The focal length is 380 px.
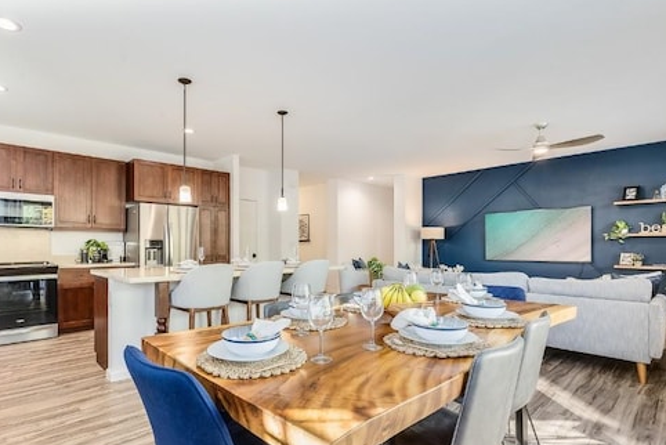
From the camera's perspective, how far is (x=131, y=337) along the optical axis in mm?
2999

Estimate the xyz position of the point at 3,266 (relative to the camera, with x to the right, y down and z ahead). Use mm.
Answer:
(-3544, 466, 3746)

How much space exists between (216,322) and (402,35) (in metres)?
2.91

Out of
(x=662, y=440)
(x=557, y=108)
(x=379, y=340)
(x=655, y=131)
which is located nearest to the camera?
(x=379, y=340)

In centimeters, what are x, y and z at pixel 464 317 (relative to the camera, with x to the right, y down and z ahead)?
(60, 45, 182)

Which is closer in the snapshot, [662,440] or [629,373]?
[662,440]

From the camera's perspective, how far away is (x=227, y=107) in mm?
3769

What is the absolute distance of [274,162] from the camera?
244 inches

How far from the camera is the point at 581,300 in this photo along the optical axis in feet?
11.5

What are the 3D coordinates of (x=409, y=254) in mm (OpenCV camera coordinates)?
(1522, 687, 7973)

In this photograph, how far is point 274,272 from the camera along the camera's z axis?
10.8 ft

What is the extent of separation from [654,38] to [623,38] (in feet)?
0.69

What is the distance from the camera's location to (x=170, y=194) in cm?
502

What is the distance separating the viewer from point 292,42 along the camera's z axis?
2.65m

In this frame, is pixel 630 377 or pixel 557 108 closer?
pixel 630 377

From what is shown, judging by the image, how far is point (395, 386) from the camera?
39.3 inches

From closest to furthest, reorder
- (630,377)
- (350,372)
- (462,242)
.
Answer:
(350,372) → (630,377) → (462,242)

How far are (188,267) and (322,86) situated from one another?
1947 mm

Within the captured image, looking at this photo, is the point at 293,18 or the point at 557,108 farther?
the point at 557,108

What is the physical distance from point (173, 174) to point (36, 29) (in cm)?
281

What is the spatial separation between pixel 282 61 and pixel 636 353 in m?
3.58

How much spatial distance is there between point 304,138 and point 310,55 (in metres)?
2.15

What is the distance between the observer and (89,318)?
4323mm
